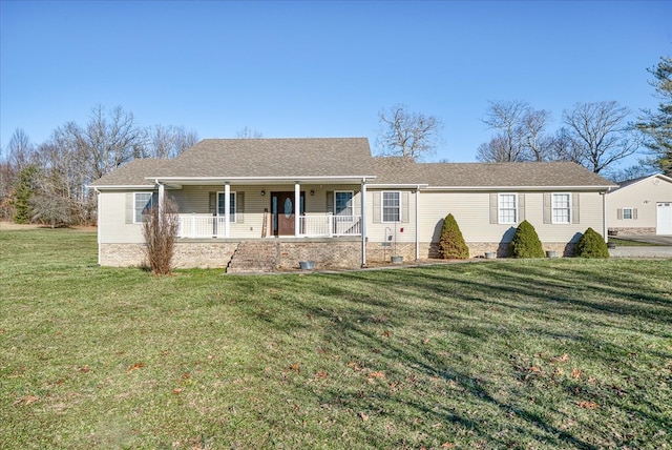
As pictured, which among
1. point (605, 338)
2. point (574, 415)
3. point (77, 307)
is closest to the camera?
point (574, 415)

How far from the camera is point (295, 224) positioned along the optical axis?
48.0 ft

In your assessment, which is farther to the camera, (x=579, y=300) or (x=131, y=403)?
(x=579, y=300)

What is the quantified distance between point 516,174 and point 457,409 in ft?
52.4

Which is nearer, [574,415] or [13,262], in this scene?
[574,415]

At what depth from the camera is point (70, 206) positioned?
38.4 metres

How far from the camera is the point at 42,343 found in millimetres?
5512

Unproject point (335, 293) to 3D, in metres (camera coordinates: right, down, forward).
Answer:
(-0.01, 1.54, 8.81)

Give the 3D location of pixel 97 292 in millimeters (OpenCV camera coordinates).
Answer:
(-5544, 1572, 9156)

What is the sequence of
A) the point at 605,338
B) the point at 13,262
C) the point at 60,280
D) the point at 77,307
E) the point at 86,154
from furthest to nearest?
the point at 86,154
the point at 13,262
the point at 60,280
the point at 77,307
the point at 605,338

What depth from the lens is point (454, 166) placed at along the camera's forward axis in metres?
18.5

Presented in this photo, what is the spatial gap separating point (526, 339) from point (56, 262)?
16893 millimetres

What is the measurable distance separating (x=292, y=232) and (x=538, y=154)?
111 ft

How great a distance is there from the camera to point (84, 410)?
3582 millimetres

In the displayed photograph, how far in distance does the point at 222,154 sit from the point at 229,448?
1562 cm

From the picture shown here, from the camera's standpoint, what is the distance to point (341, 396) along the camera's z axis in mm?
3801

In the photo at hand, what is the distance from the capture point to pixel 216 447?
2979 millimetres

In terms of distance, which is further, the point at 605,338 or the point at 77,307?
the point at 77,307

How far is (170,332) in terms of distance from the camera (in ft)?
19.7

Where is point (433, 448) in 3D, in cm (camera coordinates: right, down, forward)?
(72, 165, 292)

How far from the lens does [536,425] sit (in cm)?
324

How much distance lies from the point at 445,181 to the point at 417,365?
13.3 m

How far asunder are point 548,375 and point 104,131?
151 feet
